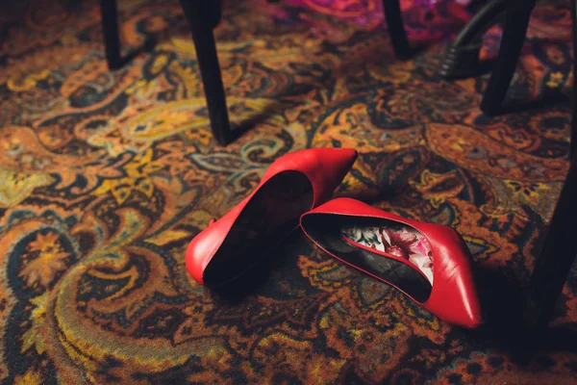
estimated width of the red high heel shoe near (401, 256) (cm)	8.3
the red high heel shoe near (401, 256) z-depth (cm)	87.9
